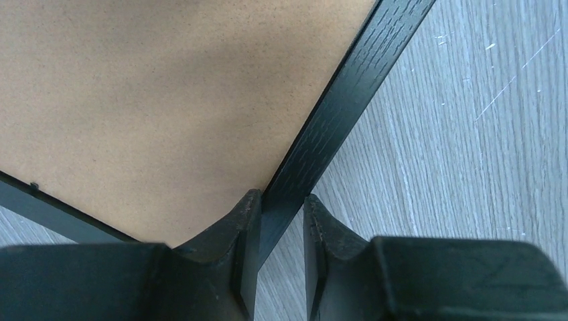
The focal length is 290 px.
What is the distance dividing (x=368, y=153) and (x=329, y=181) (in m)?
0.03

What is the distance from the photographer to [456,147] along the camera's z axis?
15.2 cm

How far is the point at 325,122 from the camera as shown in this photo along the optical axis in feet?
0.43

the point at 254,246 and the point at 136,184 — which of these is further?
the point at 136,184

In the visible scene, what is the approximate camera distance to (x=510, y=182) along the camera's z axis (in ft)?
0.51

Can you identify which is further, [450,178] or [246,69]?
[450,178]

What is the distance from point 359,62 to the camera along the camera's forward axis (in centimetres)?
12.2

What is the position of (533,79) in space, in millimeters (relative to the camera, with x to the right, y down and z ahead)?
(119, -40, 137)

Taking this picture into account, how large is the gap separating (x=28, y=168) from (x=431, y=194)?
227 millimetres

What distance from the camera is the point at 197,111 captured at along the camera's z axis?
0.461 feet

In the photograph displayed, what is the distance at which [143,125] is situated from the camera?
145mm

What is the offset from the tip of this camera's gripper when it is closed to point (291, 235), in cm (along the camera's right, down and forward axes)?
(0.7, 2.8, 3.1)

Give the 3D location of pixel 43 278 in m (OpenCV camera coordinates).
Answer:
(-0.026, 0.013, 0.031)

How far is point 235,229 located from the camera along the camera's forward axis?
0.09m

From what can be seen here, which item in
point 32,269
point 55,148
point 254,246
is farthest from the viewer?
point 55,148

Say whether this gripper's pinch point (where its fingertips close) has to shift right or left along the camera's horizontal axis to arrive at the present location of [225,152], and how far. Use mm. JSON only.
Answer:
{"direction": "left", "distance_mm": 27}

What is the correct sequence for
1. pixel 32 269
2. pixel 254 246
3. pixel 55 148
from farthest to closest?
pixel 55 148 > pixel 254 246 > pixel 32 269

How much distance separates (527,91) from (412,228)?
0.296 feet

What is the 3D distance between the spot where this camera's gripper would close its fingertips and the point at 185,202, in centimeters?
5.2

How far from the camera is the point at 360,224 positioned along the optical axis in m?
0.17

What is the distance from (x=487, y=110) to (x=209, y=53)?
0.14 m

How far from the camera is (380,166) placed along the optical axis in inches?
6.28

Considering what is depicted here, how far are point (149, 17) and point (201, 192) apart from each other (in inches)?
3.41

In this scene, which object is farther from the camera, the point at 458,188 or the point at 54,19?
the point at 458,188

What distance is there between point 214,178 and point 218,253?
0.280ft

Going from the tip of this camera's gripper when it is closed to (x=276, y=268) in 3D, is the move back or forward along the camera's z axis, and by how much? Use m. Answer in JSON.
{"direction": "forward", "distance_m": 0.042}

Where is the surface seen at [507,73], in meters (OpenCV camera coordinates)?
(0.107, -0.043, 0.137)
